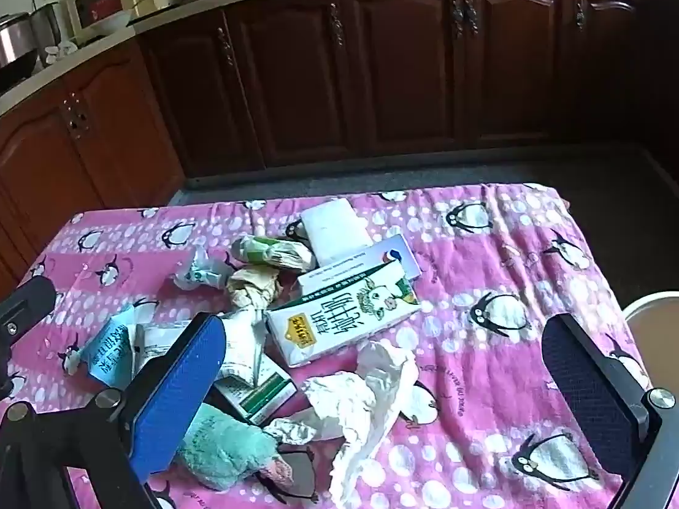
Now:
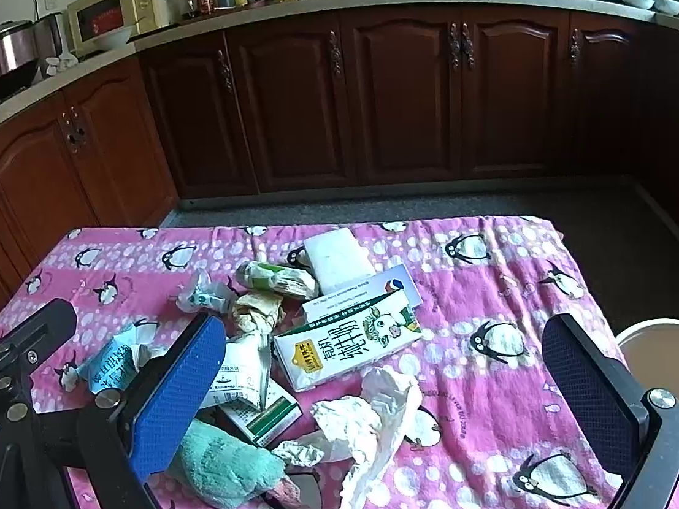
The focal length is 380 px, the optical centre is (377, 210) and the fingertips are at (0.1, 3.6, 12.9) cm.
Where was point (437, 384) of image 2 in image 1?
[435, 359]
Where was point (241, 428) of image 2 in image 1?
[234, 406]
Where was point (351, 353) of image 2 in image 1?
[345, 327]
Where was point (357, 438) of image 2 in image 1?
[349, 416]
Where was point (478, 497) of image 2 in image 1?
[475, 479]
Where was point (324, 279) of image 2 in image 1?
[320, 251]
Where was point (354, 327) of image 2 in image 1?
[348, 299]
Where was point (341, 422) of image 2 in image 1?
[334, 399]
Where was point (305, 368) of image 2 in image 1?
[298, 343]
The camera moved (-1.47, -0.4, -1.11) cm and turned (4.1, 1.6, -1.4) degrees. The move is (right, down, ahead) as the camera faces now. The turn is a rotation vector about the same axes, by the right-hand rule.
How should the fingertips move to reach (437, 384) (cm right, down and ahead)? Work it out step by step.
Same point in image 1: (435, 359)
Lens distortion: too large to triangulate
Depth ≈ 29.6 cm
Right of the camera ≈ 5.1 cm
Down from the camera ≈ 14.8 cm
From the fingertips = (right, down, depth) − fingertips = (5.1, 14.8, 29.6) − (0.1, 3.6, 12.9) = (5.0, 11.2, 16.7) cm
Would the fingertips close on that exact spot? no
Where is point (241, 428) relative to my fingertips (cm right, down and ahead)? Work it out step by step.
Same point in image 1: (234, 406)
Lens distortion: significant, but it mostly cancels in the depth
Without the rotation = (234, 406) rotated by (-4.1, -1.6, 1.4) degrees = (210, 440)
Shift in x = 210 − 241 = -31 px
Pixels from centre = 210 − 377 = -167 px
Depth = (focal length × move right − pixels from centre × move ahead) ÷ shift = (380 × (-1.47) − (-167) × (-1.11)) ÷ (-31) = (-558.6 − 185.37) ÷ (-31) = -743.97 ÷ (-31) = 24.0 cm
Right of the camera ≈ -10.3 cm
Down from the camera ≈ 16.6 cm
From the fingertips = (right, down, depth) − fingertips = (-10.3, 16.6, 24.0) − (0.1, 3.6, 12.9) = (-10.4, 13.0, 11.1) cm
Would the fingertips close on that exact spot? no
